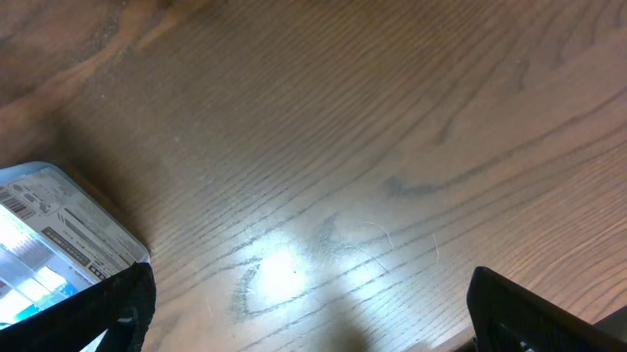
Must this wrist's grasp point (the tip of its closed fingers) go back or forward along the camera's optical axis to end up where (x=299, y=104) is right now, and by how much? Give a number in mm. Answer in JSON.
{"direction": "forward", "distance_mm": 138}

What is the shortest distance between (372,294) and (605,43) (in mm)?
273

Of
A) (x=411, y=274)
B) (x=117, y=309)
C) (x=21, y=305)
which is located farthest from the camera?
(x=411, y=274)

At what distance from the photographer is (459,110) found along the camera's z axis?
9.66 inches

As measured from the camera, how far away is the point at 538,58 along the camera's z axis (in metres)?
0.240

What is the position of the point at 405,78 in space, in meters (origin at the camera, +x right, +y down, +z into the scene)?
(0.070, -0.071, 0.235)

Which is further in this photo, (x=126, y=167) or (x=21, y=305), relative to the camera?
(x=126, y=167)

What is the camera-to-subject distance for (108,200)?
9.40 inches

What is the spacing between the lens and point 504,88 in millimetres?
244

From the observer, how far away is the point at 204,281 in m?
0.264

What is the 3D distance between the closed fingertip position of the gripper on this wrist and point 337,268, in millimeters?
185

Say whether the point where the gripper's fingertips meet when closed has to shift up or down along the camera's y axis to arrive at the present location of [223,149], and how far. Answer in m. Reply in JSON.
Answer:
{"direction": "up", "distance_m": 0.054}

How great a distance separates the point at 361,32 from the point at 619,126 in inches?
9.13

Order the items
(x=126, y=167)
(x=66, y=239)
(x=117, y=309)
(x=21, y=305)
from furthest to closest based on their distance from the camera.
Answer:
1. (x=126, y=167)
2. (x=66, y=239)
3. (x=21, y=305)
4. (x=117, y=309)

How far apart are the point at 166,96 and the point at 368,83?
5.73 inches

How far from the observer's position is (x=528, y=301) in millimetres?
71

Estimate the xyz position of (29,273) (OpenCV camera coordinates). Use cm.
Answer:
(-16.4, 5.8, 18.4)

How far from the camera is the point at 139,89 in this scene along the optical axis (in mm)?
220

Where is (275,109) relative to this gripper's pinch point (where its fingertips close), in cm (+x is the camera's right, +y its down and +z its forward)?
(-2.5, -8.3, 13.8)

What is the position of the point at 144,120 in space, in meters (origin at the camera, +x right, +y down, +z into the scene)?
(-0.119, -0.039, 0.226)

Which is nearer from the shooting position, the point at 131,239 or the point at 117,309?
the point at 117,309

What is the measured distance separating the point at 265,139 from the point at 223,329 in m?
0.174

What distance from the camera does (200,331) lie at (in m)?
0.278

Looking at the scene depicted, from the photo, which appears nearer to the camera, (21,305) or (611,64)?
(21,305)

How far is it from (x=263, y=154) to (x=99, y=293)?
0.570ft

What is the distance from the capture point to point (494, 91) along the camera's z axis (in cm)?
24.4

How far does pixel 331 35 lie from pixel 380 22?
1.41 inches
